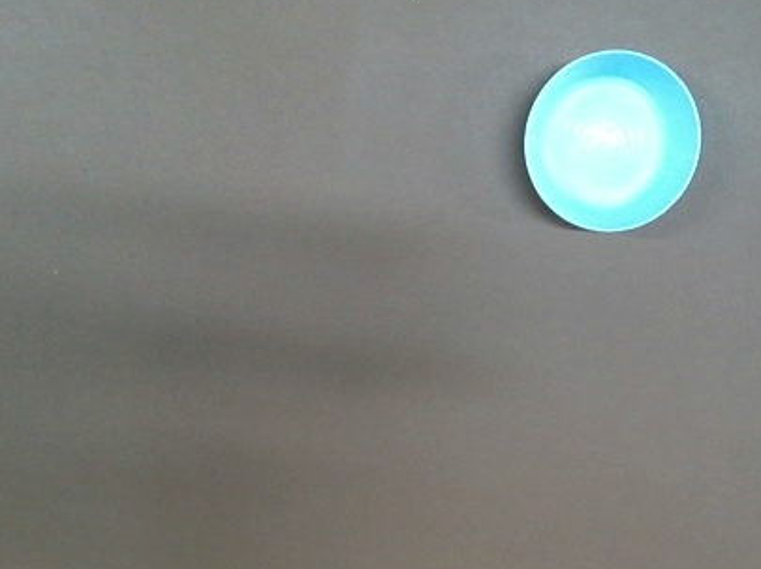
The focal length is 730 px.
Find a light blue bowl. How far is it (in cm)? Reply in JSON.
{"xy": [613, 119], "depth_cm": 52.2}
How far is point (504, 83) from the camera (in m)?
0.522
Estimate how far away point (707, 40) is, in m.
0.512
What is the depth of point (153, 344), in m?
0.578
